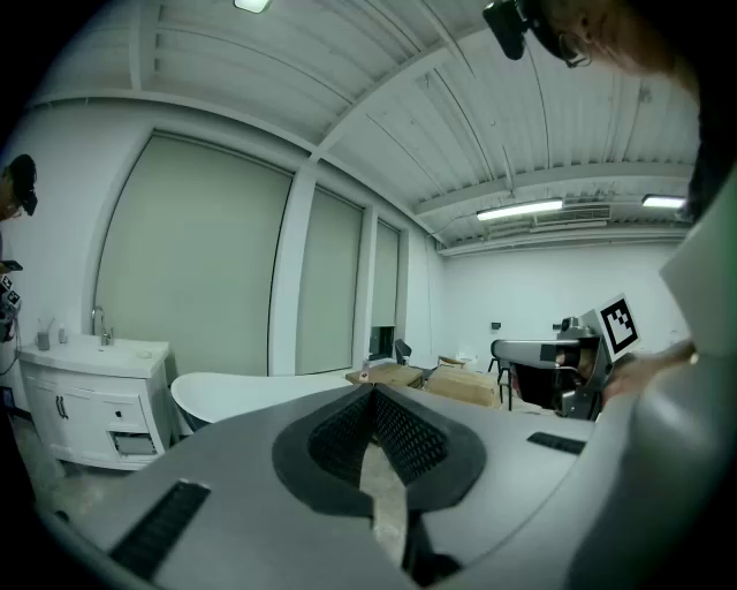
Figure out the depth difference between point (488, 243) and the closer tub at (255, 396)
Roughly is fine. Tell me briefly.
Estimated 180 cm.

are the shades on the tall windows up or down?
the shades on the tall windows are pulled down, nearly all the way.

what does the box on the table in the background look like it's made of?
brown cardboard

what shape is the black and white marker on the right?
it's a square, seen at a tilt.

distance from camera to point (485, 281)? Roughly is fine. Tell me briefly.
About 323 cm from the camera.

